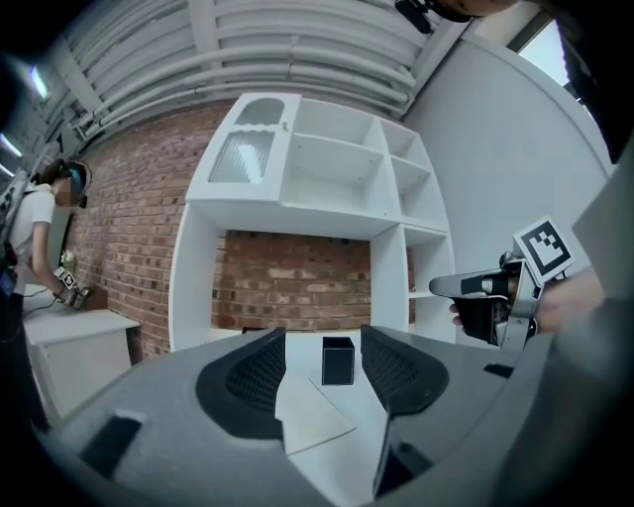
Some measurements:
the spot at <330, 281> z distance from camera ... 69.6 cm
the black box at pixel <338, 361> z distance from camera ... 34.2 cm
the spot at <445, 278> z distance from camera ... 16.9 cm
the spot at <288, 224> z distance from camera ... 53.5 cm
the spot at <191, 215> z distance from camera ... 36.6 cm
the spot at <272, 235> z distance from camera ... 68.6 cm
